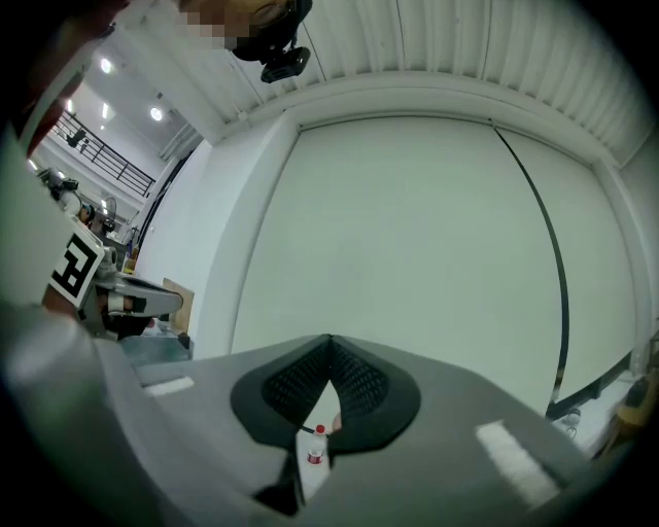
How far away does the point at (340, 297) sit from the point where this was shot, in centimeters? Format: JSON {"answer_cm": 62.3}
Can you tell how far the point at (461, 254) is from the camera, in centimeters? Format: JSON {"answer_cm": 52.1}
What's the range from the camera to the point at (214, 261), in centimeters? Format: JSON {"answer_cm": 64.5}
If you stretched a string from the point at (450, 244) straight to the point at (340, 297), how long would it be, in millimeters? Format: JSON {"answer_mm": 511}
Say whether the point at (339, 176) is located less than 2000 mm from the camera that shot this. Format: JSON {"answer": true}
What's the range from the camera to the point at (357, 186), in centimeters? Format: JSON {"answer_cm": 77.4}
